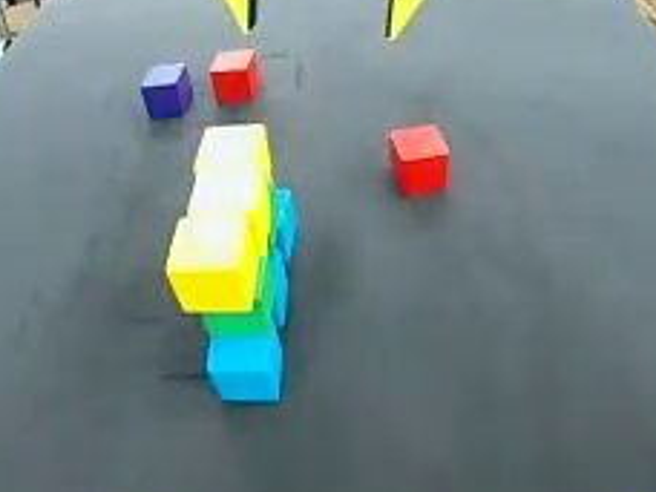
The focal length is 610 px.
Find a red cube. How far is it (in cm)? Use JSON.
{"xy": [421, 151], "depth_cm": 36.0}
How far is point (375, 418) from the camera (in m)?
0.292
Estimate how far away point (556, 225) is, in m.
0.363
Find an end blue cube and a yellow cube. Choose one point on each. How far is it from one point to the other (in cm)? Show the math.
End blue cube: at (240, 361), depth: about 27.5 cm
Yellow cube: at (208, 251), depth: about 24.0 cm
Offset across the image: about 4.7 cm
Depth offset = 27.5 - 24.0 = 3.5 cm
Straight-line distance = sqrt(offset across the image^2 + depth offset^2) = sqrt(4.7^2 + 3.5^2) = 5.9 cm
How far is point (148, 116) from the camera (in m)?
0.435
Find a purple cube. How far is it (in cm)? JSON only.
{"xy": [165, 87], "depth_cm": 41.1}
